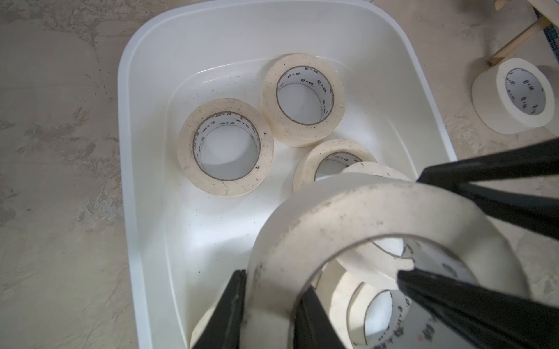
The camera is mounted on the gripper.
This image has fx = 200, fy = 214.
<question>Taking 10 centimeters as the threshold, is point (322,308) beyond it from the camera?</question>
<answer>nope</answer>
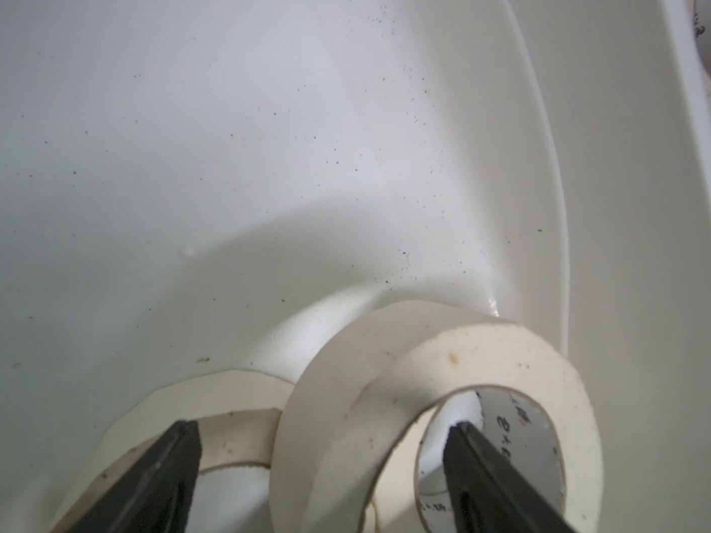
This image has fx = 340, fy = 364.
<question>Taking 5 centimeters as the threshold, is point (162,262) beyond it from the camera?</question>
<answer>yep</answer>
